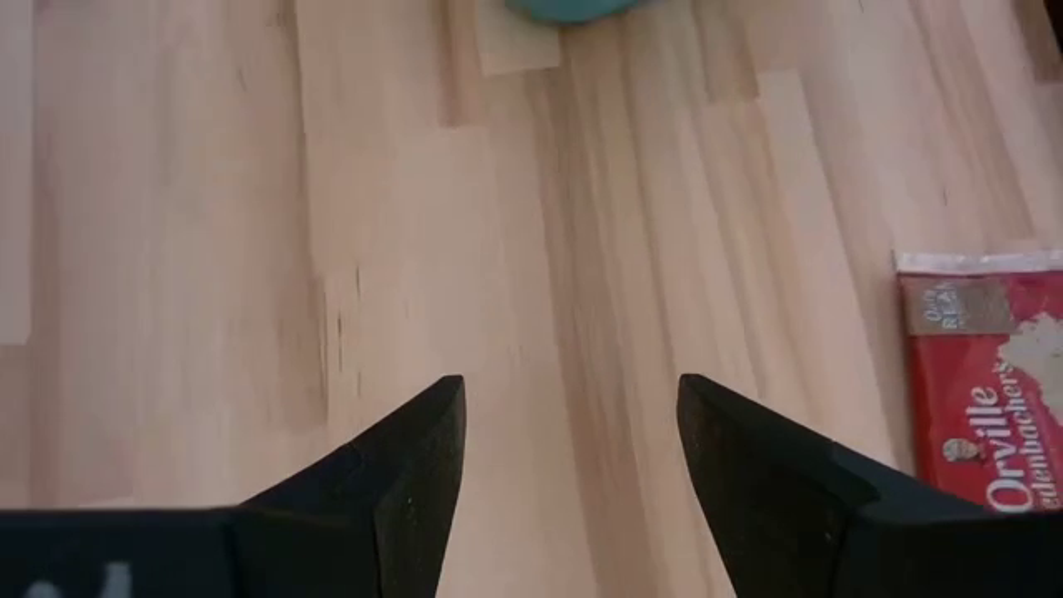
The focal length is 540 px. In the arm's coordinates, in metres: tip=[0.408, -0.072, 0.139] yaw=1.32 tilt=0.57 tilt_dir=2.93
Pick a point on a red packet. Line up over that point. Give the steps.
Red packet: pixel (984, 301)
Going straight down, the gripper lands at: (560, 408)
Offset right in the image ~ 0.192 m
Offset up in the image ~ 0.047 m
Image right, in the arm's axes = (cos(yaw), sin(yaw)) = (cos(1.32), sin(1.32)) = (0.248, 0.969)
Image up, in the arm's axes = (-sin(yaw), cos(yaw)) = (-0.969, 0.248)
Move = offset right * image right + offset up * image up = 0.192 * (0.248, 0.969) + 0.047 * (-0.969, 0.248) = (0.002, 0.198) m
New position = tip + move = (0.408, -0.072) + (0.002, 0.198) = (0.410, 0.126) m
Distance to move = sqrt(0.002**2 + 0.198**2) = 0.198 m
Lined up already (within 0.02 m)? 0.198 >= 0.02, so no
